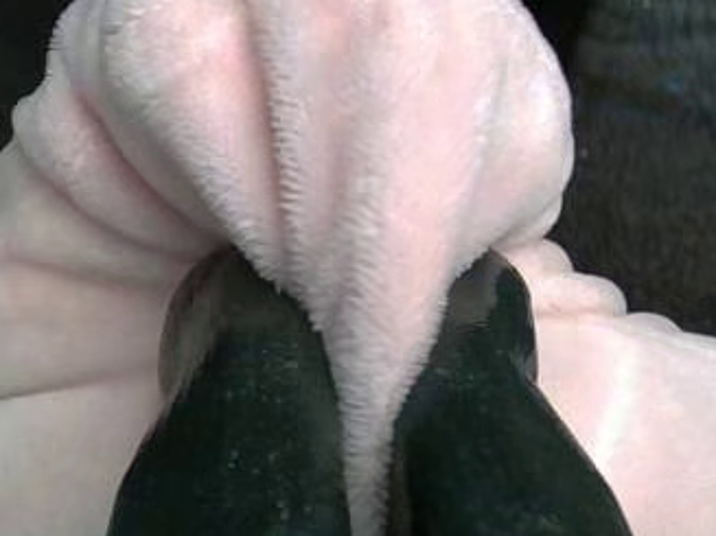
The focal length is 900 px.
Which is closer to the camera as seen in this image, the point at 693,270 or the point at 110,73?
the point at 110,73

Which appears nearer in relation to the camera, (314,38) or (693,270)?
(314,38)

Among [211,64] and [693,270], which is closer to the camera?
[211,64]

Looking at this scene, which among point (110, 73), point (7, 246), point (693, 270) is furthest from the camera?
point (693, 270)

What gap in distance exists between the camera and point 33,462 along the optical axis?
0.113 meters

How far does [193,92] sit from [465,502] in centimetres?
4.2

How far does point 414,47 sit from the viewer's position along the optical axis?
77mm

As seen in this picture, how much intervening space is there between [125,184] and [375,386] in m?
0.041

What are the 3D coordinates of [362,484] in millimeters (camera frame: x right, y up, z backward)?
(0, -16, -67)

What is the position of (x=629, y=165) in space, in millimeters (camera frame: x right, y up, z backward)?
(47, 18, -158)

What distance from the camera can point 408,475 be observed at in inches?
2.50

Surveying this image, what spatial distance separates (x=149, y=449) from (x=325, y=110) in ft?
0.104

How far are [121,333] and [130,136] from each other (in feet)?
0.108

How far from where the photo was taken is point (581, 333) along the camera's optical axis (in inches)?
4.94

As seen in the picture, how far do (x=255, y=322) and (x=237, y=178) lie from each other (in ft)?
0.046

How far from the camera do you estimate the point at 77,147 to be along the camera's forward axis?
0.094 metres

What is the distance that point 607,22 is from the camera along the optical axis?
141 mm

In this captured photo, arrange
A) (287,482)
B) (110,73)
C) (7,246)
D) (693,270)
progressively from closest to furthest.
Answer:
(287,482) → (110,73) → (7,246) → (693,270)

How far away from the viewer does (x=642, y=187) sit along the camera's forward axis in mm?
161

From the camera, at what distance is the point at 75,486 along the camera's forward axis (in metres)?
0.112

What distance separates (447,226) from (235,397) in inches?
0.92

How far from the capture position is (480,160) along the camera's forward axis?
8.2cm

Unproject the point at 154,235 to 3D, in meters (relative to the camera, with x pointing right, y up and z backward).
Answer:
(-0.023, 0.004, -0.096)
